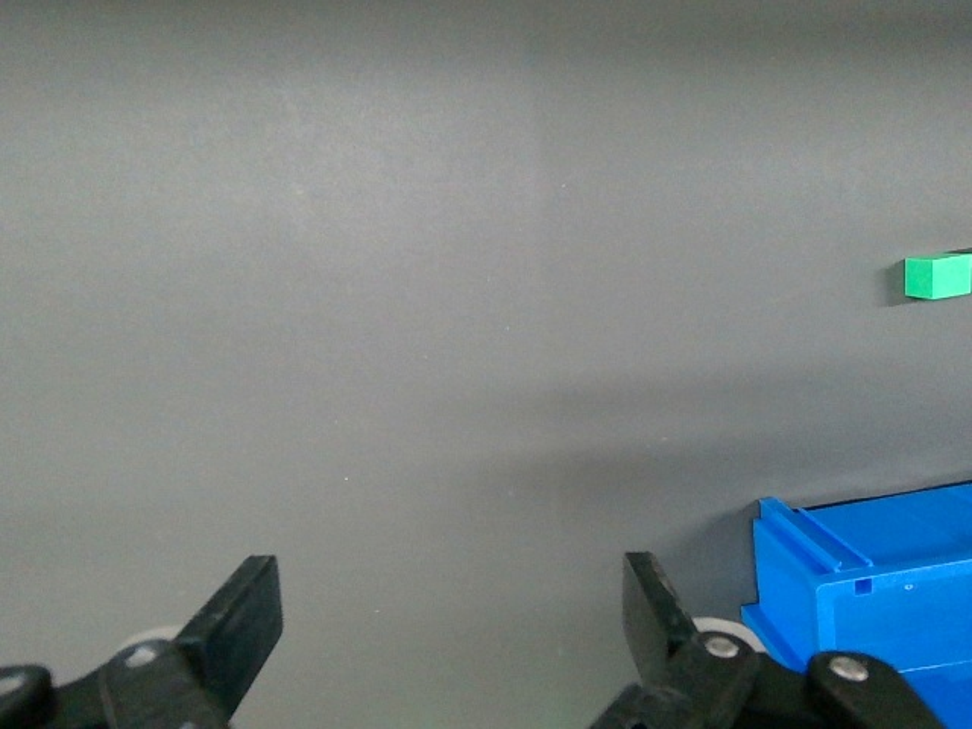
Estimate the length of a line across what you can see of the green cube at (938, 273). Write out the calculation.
Physical size ≈ 3.7 cm
Edges: (938, 255), (938, 298)
Size in pixels = 298 - 255 = 43 px
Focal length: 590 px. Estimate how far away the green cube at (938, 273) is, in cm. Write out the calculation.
Depth = focal length × physical size / size in pixels = 590 × 3.7 / 43 = 50.8 cm
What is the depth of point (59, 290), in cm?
52.5
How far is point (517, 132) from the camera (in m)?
0.51
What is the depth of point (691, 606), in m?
0.60
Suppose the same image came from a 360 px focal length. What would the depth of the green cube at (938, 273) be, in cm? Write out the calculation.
Depth = focal length × physical size / size in pixels = 360 × 3.7 / 43 = 31.0 cm
